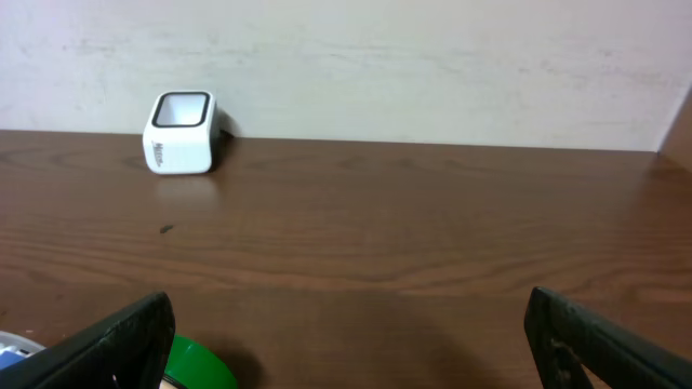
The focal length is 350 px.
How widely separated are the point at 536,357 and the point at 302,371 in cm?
20.2

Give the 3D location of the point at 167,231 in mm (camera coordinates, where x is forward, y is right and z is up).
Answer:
(384, -193, -43)

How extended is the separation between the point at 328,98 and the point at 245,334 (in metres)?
0.401

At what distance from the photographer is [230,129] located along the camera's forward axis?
60.4cm

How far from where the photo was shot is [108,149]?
554 mm

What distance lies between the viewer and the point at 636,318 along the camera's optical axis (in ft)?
0.997

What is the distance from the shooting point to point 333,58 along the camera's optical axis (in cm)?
54.0

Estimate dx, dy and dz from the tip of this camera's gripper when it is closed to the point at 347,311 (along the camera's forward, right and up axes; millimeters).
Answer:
(206, 4, -67)

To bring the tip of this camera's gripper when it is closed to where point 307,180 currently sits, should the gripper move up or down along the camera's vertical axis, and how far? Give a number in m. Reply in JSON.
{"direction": "up", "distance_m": 0.052}

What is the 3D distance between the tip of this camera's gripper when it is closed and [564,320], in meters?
0.053

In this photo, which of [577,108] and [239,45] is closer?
[239,45]

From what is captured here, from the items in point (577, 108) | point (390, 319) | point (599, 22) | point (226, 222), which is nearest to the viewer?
point (390, 319)

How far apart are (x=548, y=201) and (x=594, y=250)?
0.321 ft

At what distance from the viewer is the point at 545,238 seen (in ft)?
1.299

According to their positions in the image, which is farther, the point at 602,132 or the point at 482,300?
the point at 602,132

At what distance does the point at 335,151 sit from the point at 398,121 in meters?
0.120

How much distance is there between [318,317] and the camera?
294 mm

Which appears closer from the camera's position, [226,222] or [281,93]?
[226,222]

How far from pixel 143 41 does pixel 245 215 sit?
0.342 meters

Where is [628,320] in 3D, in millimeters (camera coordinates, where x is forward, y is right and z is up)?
(301, 248, -111)

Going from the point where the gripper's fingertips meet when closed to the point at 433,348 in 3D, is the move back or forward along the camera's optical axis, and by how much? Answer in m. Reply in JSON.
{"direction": "forward", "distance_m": 0.178}

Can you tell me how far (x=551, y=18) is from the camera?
1.658 ft

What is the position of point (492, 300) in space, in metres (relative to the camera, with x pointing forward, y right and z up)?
(0.315, 0.135, -0.098)

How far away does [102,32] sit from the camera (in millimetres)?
528

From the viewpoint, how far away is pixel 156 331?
88mm

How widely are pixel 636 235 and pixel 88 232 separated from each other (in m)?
0.622

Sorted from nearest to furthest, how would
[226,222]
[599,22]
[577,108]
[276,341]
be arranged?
[276,341] → [226,222] → [599,22] → [577,108]
